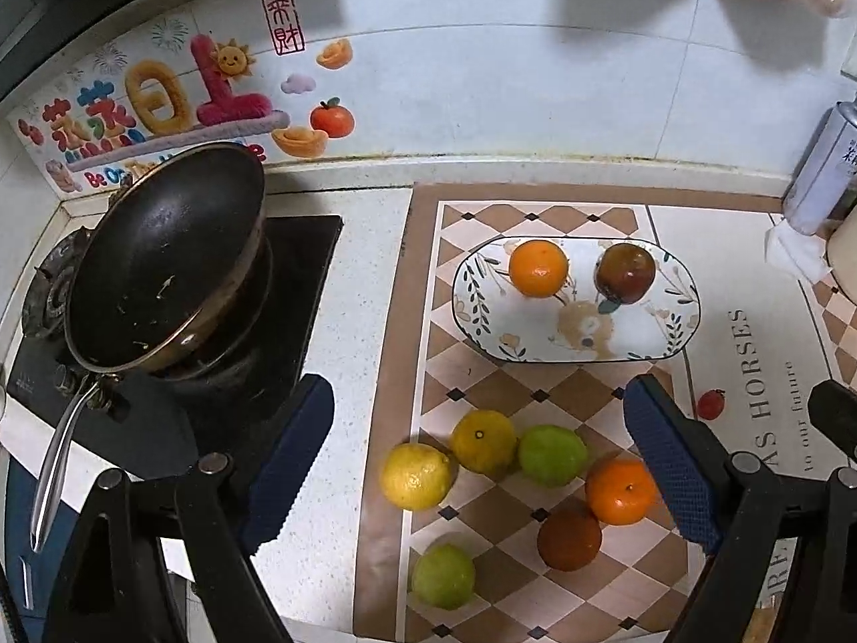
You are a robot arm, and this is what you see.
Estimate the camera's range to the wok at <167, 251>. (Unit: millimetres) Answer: 434
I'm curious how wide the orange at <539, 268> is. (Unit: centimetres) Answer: 6.4
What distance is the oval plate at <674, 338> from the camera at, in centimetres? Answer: 40.2
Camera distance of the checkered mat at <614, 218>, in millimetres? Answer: 533
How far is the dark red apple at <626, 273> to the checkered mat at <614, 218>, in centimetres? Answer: 14.6
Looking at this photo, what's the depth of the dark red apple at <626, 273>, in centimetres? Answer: 41.0
